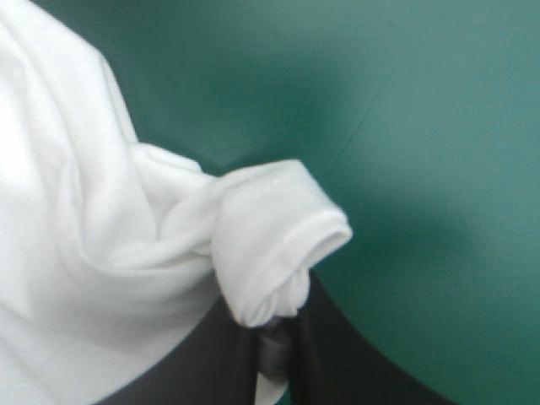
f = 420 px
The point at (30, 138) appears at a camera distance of 0.102m.
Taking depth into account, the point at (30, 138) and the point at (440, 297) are 0.114m apart.
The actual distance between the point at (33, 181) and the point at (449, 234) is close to 0.107m.
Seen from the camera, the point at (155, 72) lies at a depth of 0.105m.
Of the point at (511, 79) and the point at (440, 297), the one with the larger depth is the point at (440, 297).
